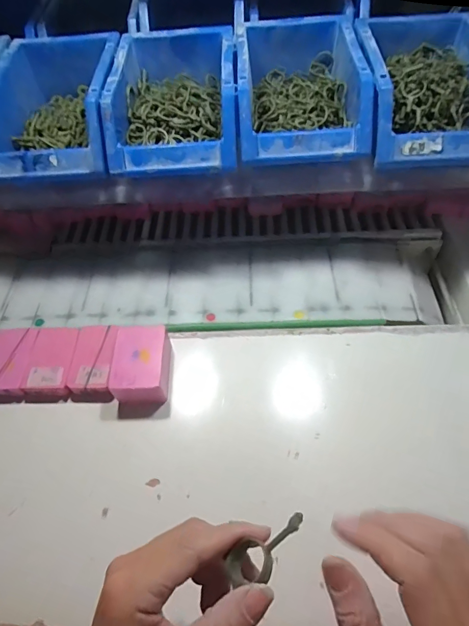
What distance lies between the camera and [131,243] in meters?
0.53

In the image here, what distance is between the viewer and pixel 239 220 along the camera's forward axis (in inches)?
21.22

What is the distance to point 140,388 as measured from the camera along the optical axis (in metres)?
0.37

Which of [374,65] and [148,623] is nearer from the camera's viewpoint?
[148,623]

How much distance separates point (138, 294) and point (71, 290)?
83 mm

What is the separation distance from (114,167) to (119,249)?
15.8 cm

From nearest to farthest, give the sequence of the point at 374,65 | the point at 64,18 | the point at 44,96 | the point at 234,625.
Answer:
the point at 234,625
the point at 374,65
the point at 44,96
the point at 64,18

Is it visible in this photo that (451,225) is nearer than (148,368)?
No

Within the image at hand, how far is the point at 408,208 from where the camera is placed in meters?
0.53

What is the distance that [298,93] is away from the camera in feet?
1.38

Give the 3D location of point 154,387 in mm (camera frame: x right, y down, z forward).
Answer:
(-74, 68, 373)

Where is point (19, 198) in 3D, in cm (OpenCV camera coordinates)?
(-23.0, -12.2, 43.3)

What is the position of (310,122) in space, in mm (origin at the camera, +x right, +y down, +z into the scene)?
(74, -185, 393)

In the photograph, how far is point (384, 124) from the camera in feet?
1.20

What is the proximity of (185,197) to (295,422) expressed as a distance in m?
0.56

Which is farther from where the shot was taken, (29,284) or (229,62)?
(29,284)

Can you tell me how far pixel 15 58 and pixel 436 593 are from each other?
0.57 meters

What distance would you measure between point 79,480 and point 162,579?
18.4cm

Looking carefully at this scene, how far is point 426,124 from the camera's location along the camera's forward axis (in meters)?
0.39

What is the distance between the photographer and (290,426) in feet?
2.73

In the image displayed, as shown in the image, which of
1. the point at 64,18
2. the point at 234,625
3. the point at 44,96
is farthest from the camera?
the point at 64,18

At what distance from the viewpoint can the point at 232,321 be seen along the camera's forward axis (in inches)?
17.29

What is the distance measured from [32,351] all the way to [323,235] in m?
0.36
